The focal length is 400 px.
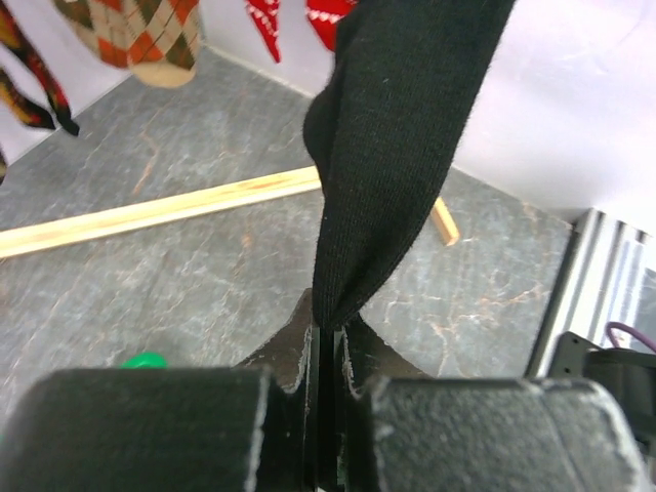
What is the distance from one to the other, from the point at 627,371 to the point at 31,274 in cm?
62.1

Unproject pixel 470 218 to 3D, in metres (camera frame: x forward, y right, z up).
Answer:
(0.560, 0.192, 0.040)

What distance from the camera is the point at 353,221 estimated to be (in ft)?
0.310

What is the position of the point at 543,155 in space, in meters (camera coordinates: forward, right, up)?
(0.558, 0.294, 0.130)

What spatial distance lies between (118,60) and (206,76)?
0.216m

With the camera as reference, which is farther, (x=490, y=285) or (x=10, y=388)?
(x=490, y=285)

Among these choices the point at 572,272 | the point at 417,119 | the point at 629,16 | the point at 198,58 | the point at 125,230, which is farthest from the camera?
the point at 198,58

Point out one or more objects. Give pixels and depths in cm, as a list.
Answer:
- black sock (395,154): 9.1 cm

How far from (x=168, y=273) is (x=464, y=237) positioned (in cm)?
38.5

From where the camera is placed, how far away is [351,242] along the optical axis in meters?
0.095

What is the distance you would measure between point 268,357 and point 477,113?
564mm

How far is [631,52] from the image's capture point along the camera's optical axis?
42.0 cm

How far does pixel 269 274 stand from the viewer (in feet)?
1.622

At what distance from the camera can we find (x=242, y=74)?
663mm

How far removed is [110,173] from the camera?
1.792ft

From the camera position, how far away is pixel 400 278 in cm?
50.6

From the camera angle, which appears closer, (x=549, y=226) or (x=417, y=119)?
(x=417, y=119)

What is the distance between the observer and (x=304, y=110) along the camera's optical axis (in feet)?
2.076
